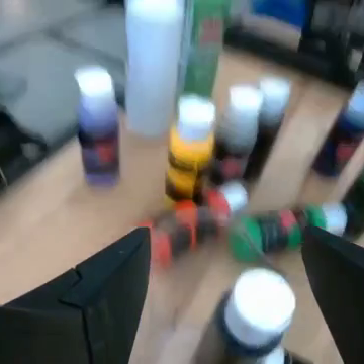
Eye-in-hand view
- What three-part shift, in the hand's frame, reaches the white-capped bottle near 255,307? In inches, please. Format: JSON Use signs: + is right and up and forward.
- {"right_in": 0.6, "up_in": -1.7, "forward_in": 0.7}
